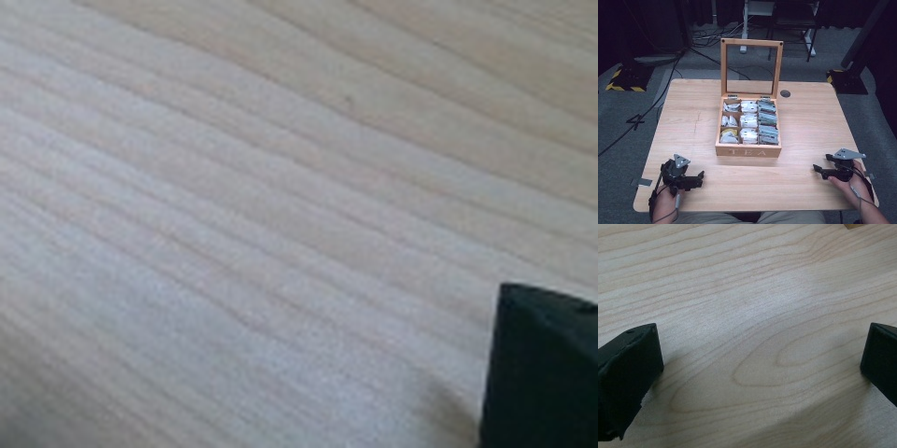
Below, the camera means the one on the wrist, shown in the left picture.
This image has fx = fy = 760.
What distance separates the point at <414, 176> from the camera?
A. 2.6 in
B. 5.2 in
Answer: B.
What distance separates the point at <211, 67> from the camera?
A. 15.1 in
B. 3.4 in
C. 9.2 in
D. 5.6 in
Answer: D.
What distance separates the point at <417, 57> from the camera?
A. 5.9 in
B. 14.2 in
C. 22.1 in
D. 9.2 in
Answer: A.
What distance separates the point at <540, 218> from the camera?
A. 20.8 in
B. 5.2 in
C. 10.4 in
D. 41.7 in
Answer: B.
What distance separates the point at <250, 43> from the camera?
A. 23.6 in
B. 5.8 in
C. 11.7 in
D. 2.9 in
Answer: B.
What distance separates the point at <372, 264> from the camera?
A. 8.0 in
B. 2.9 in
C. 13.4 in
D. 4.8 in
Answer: D.
